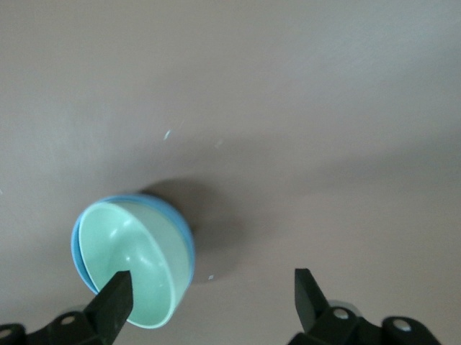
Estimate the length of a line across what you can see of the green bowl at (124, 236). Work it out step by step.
True span ≈ 12.7 cm
Opposite edges: (87, 209), (180, 301)
Span in pixels = √((180 - 87)² + (301 - 209)²) = 131 px
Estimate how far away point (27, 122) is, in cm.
32.9
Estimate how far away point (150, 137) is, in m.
0.312
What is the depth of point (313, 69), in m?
0.270
